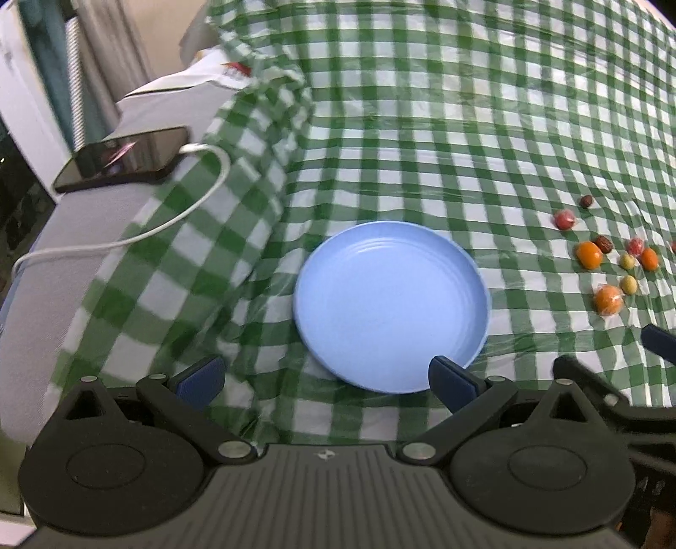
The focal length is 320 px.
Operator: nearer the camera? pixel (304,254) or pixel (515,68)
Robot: Pixel (304,254)
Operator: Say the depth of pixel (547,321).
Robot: 0.295 metres
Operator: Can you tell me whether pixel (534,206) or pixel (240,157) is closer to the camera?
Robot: Pixel (240,157)
